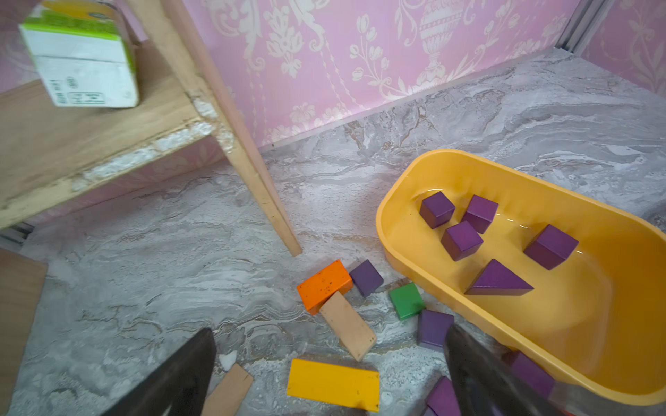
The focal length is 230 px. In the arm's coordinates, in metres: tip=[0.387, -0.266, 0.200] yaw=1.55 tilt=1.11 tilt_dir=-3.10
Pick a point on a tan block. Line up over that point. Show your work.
Tan block: pixel (347, 326)
Going straight down, the gripper lands at: (352, 367)
Offset right in the picture ≈ -0.002 m
Offset up in the picture ≈ 0.032 m
Picture right, in the arm's axes = (cos(yaw), sin(yaw)) = (cos(1.55), sin(1.55)) = (0.021, 1.000)
Picture up, in the arm's axes = (-sin(yaw), cos(yaw)) = (-1.000, 0.021)
Move = offset right × picture right + offset up × picture up = -0.002 × (0.021, 1.000) + 0.032 × (-1.000, 0.021) = (-0.032, -0.001) m
Target = tip + move = (0.387, -0.266) + (-0.032, -0.001) = (0.355, -0.267) m
Length of the move = √((-0.032)² + (-0.001)²) = 0.032 m
Already lined up (within 0.02 m)? 0.032 ≥ 0.02, so no
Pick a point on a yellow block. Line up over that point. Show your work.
Yellow block: pixel (333, 383)
Going straight down, the gripper lands at: (352, 367)
Offset right in the picture ≈ -0.019 m
Offset up in the picture ≈ -0.012 m
Picture right, in the arm's axes = (cos(yaw), sin(yaw)) = (cos(1.55), sin(1.55)) = (0.021, 1.000)
Picture up, in the arm's axes = (-sin(yaw), cos(yaw)) = (-1.000, 0.021)
Move = offset right × picture right + offset up × picture up = -0.019 × (0.021, 1.000) + (-0.012) × (-1.000, 0.021) = (0.012, -0.019) m
Target = tip + move = (0.387, -0.266) + (0.012, -0.019) = (0.399, -0.285) m
Length of the move = √(0.012² + (-0.019)²) = 0.022 m
Already lined up (within 0.02 m)? 0.022 ≥ 0.02, so no
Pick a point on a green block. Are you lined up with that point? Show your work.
Green block: pixel (406, 300)
Going straight down, the gripper lands at: (352, 367)
Offset right in the picture ≈ 0.064 m
Offset up in the picture ≈ 0.057 m
Picture right, in the arm's axes = (cos(yaw), sin(yaw)) = (cos(1.55), sin(1.55)) = (0.021, 1.000)
Picture up, in the arm's axes = (-sin(yaw), cos(yaw)) = (-1.000, 0.021)
Move = offset right × picture right + offset up × picture up = 0.064 × (0.021, 1.000) + 0.057 × (-1.000, 0.021) = (-0.056, 0.065) m
Target = tip + move = (0.387, -0.266) + (-0.056, 0.065) = (0.331, -0.201) m
Length of the move = √((-0.056)² + 0.065²) = 0.086 m
Lined up (within 0.02 m)? 0.086 ≥ 0.02, so no
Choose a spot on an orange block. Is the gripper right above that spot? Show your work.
Orange block: pixel (325, 286)
Going straight down, the gripper lands at: (352, 367)
Offset right in the picture ≈ -0.025 m
Offset up in the picture ≈ 0.071 m
Picture right, in the arm's axes = (cos(yaw), sin(yaw)) = (cos(1.55), sin(1.55)) = (0.021, 1.000)
Picture up, in the arm's axes = (-sin(yaw), cos(yaw)) = (-1.000, 0.021)
Move = offset right × picture right + offset up × picture up = -0.025 × (0.021, 1.000) + 0.071 × (-1.000, 0.021) = (-0.072, -0.024) m
Target = tip + move = (0.387, -0.266) + (-0.072, -0.024) = (0.315, -0.290) m
Length of the move = √((-0.072)² + (-0.024)²) = 0.076 m
Lined up (within 0.02 m)? 0.076 ≥ 0.02, so no
